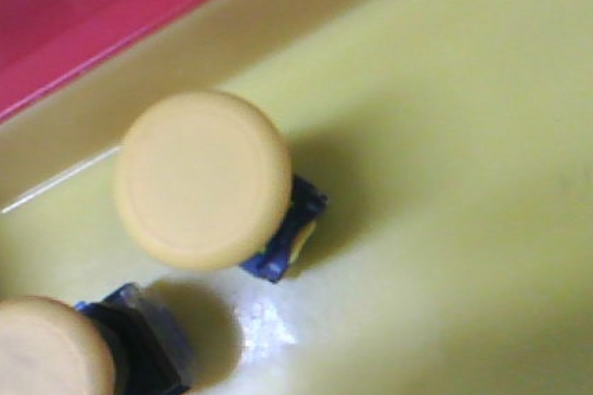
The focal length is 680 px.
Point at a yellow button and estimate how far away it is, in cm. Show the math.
Position in the image: (204, 177)
Endpoints: (203, 92), (203, 270)
Size in pixels = 270 - 92 = 178 px
Real size ~ 3.7 cm
Distance from the camera = focal length * real size / size in pixels = 680 * 3.7 / 178 = 14.1 cm
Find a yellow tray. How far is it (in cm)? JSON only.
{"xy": [490, 292], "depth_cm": 20.4}
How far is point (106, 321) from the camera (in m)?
0.184
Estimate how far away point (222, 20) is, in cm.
20.1
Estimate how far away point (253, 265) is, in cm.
18.1
